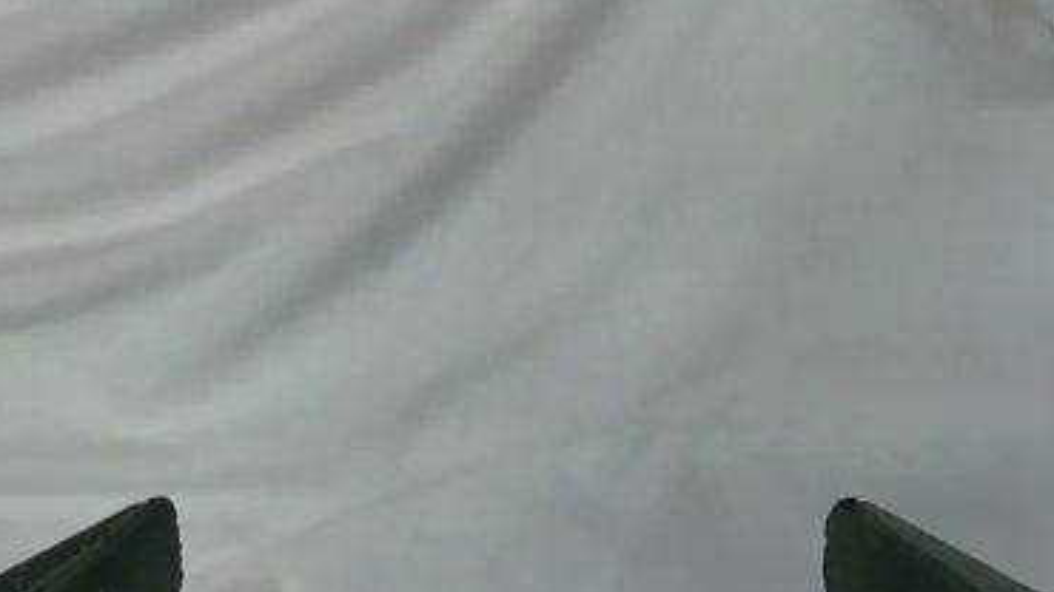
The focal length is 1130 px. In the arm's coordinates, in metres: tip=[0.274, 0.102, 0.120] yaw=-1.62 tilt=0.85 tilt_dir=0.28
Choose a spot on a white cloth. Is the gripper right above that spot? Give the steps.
White cloth: pixel (539, 206)
Where the gripper would land: (671, 437)
Offset right in the picture ~ -0.031 m
Offset up in the picture ~ 0.052 m
Picture right, in the arm's axes = (cos(yaw), sin(yaw)) = (cos(-1.62), sin(-1.62)) = (-0.049, -0.999)
Picture up, in the arm's axes = (-sin(yaw), cos(yaw)) = (0.999, -0.049)
Move = offset right * picture right + offset up * picture up = -0.031 * (-0.049, -0.999) + 0.052 * (0.999, -0.049) = (0.053, 0.028) m
New position = tip + move = (0.274, 0.102) + (0.053, 0.028) = (0.327, 0.130) m
Distance to move = sqrt(0.053**2 + 0.028**2) = 0.060 m
Lined up (within 0.02 m)? 0.060 >= 0.02, so no
